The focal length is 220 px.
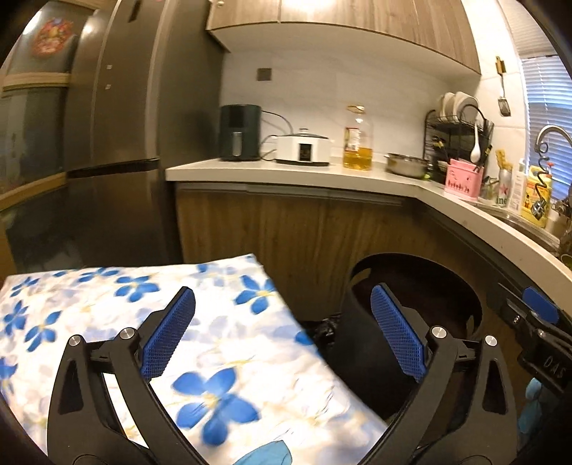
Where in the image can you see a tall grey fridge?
(107, 125)

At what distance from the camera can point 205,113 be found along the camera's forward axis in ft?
3.289

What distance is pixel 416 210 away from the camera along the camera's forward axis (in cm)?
72.8

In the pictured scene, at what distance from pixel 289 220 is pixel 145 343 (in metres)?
0.754

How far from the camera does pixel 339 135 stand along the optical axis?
3.838 ft

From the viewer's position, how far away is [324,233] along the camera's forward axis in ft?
2.669

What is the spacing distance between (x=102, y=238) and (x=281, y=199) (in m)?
0.889

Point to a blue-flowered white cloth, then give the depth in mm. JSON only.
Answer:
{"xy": [113, 309], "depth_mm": 254}

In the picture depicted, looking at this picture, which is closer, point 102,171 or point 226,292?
point 226,292

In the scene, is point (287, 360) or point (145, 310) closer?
point (287, 360)

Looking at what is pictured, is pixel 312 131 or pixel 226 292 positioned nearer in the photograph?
pixel 226 292

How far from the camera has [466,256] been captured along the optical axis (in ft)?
1.381

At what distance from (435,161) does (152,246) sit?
1570mm

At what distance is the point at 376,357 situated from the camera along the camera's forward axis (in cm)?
20.5

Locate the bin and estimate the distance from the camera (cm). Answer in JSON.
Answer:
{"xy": [422, 286], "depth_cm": 34.3}

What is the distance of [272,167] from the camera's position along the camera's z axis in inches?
31.14

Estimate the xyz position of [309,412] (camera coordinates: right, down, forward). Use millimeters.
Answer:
(27, 194, 168)

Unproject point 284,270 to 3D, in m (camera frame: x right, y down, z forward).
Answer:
(0.005, 0.175, 0.889)

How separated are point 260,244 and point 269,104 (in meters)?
0.845

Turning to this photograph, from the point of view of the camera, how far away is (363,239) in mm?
808
